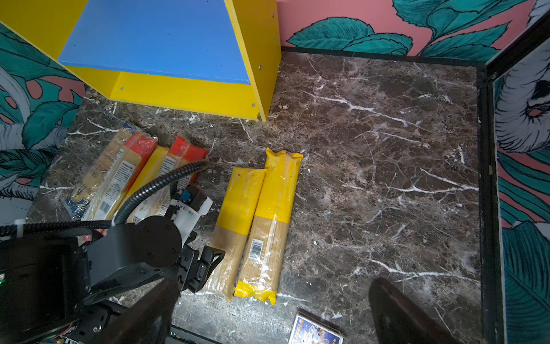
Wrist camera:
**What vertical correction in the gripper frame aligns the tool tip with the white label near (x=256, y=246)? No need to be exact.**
Down: 0.22 m

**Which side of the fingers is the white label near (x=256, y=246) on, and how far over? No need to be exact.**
Left: 0.04 m

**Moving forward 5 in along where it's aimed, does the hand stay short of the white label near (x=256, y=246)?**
Yes

